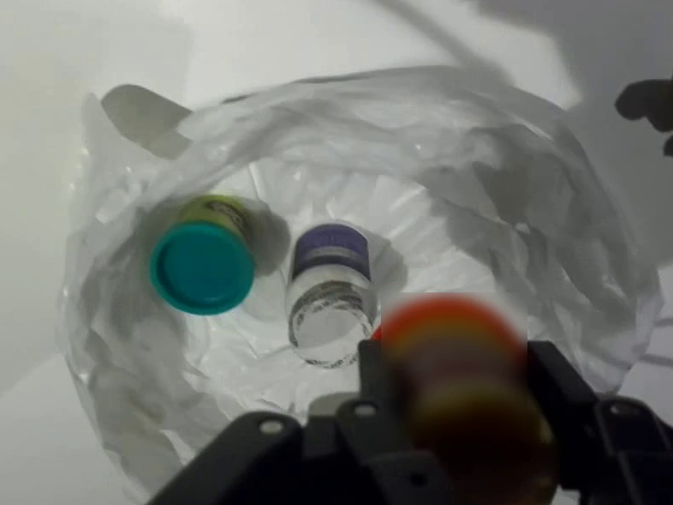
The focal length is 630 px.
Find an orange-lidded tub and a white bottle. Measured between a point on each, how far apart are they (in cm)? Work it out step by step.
Orange-lidded tub: at (466, 411), depth ≈ 13.3 cm
White bottle: at (330, 292), depth ≈ 28.8 cm
Gap in the image plane ≈ 4.1 cm
Depth gap = 28.8 − 13.3 = 15.5 cm
Total distance = √(gap in the image plane² + depth gap²) = √(4.1² + 15.5²) = 16.0 cm
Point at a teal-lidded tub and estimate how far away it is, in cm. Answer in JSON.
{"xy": [204, 266], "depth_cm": 30.7}
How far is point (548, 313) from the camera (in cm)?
35.9
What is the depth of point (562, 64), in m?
0.31
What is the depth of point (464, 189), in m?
0.32
